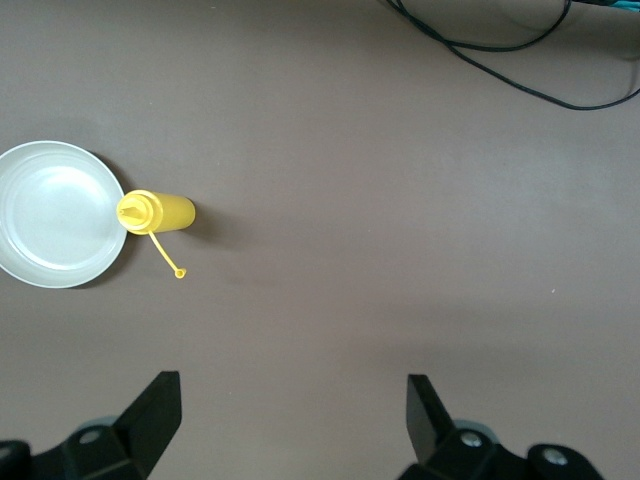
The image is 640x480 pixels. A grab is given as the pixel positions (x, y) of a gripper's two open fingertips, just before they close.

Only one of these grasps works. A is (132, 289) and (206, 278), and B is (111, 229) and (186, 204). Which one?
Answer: B

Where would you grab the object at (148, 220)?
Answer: [[106, 210], [183, 194]]

